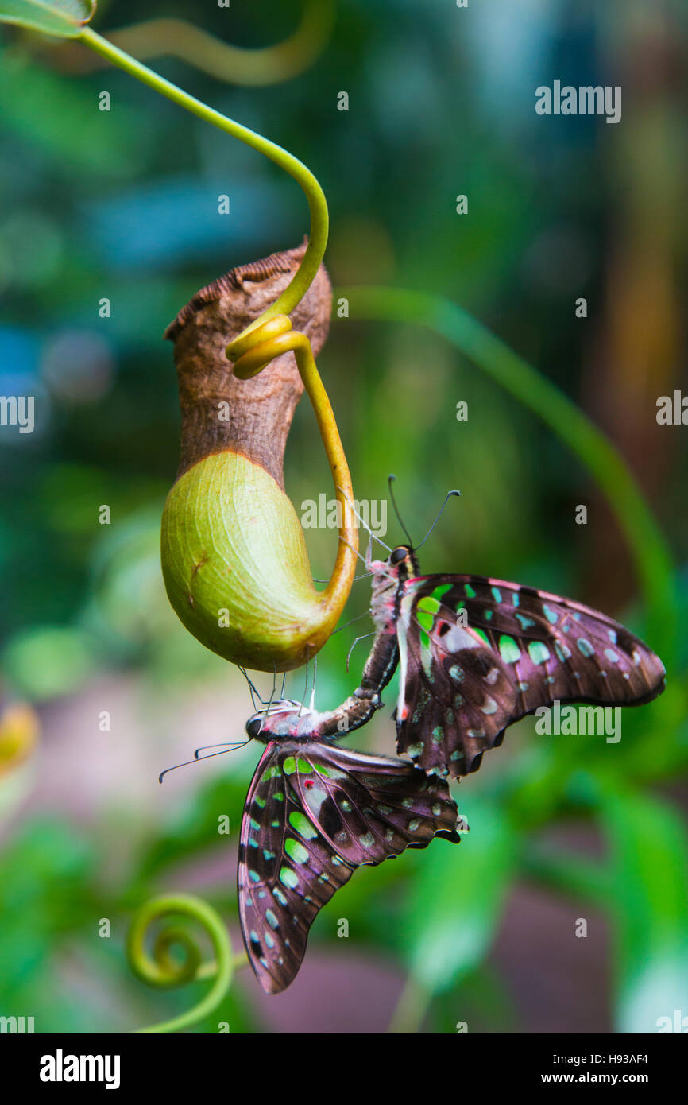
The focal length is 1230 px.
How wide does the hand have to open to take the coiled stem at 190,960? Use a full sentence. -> From the image, the width of the coiled stem at 190,960 is estimated at 20 millimetres.
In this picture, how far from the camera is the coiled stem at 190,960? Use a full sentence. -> The z-distance from the camera to the coiled stem at 190,960 is 243 millimetres.
